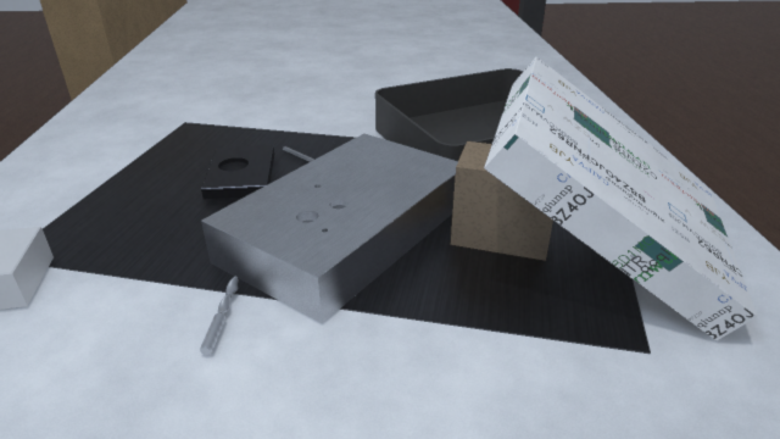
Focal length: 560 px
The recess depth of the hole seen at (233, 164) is 4 millimetres.
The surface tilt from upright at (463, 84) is 0°.
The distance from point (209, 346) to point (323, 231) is 101 millimetres.
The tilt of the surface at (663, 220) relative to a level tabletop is 32°.
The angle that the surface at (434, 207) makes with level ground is 90°.
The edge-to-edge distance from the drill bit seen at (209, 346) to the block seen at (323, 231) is 4 millimetres.
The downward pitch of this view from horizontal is 33°.
